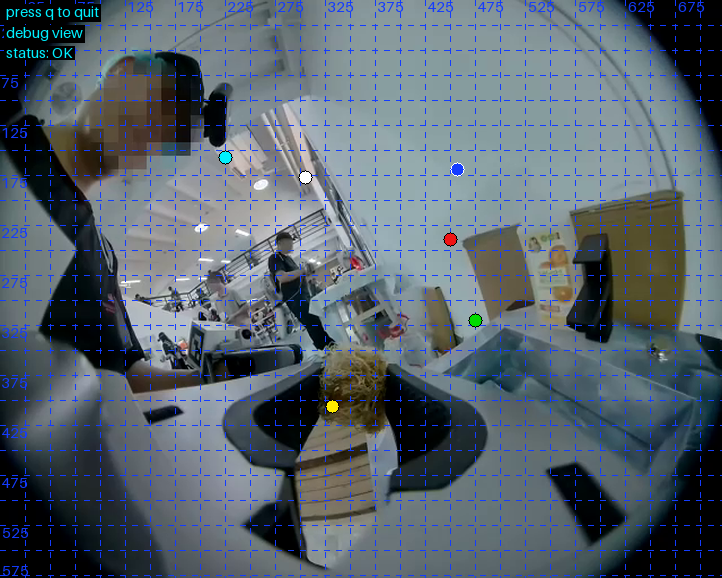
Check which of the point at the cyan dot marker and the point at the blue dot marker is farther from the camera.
The point at the cyan dot marker is more distant.
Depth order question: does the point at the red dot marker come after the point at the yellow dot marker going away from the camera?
yes
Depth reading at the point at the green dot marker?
It's about 69.5cm away.
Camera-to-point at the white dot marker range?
Close to 511.8cm.
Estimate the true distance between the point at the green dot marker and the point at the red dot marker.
It comes to 39.1cm.
